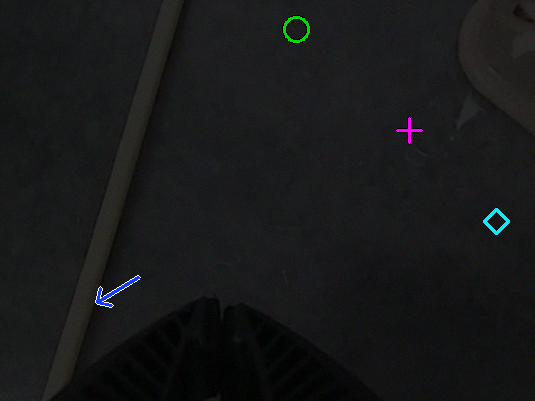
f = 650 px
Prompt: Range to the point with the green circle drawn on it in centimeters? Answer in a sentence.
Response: The estimated depth of the point with the green circle drawn on it from the camera is 19.4 centimetres.

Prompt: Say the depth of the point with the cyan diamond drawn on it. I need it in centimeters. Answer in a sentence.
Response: The camera depth at the point with the cyan diamond drawn on it is 17.9 centimetres.

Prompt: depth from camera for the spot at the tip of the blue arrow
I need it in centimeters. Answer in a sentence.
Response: From the viewpoint of this photo, the spot at the tip of the blue arrow is 18.0 centimetres away.

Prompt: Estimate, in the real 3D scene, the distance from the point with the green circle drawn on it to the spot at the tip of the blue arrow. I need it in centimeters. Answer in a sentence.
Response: The estimated distance from the spot at the tip of the blue arrow to the point with the green circle drawn on it is 9.7 centimetres.

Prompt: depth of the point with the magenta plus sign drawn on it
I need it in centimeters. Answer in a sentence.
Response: From the look of it, the point with the magenta plus sign drawn on it is 18.6 centimetres from the camera.

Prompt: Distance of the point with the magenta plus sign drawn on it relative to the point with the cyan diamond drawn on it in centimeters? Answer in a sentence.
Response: Measured point to point, the point with the cyan diamond drawn on it and the point with the magenta plus sign drawn on it are 3.5 centimetres apart.

